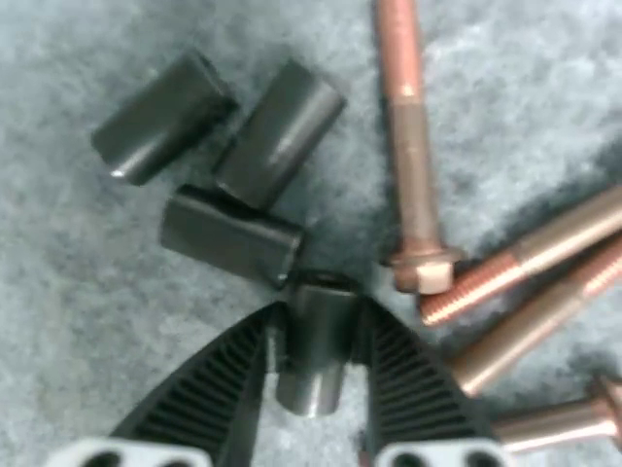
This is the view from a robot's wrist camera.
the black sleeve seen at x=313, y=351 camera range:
10.3 centimetres
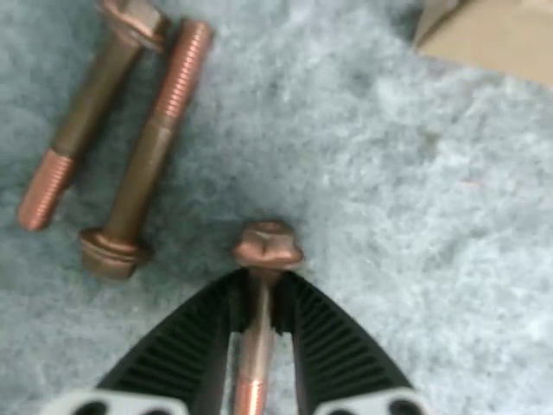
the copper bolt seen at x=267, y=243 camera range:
10.2 centimetres
